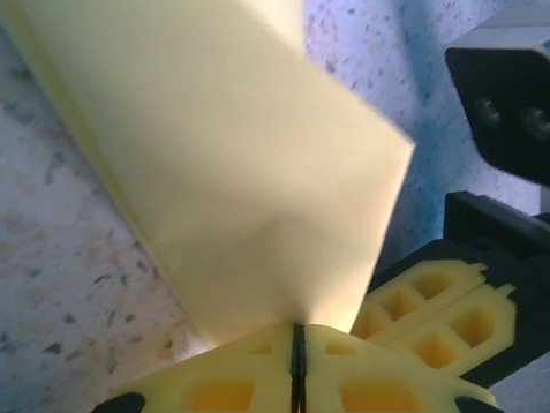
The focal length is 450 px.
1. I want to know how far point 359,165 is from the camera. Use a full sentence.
Point 359,165 is at a depth of 97 mm.
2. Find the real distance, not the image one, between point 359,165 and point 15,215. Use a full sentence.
The Euclidean distance from point 359,165 to point 15,215 measures 64 mm.
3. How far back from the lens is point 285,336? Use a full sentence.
Seen from the camera, point 285,336 lies at a depth of 84 mm.
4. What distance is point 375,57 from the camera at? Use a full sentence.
The distance between the lens and point 375,57 is 133 mm.
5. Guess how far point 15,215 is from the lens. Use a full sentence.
The image puts point 15,215 at a depth of 67 mm.
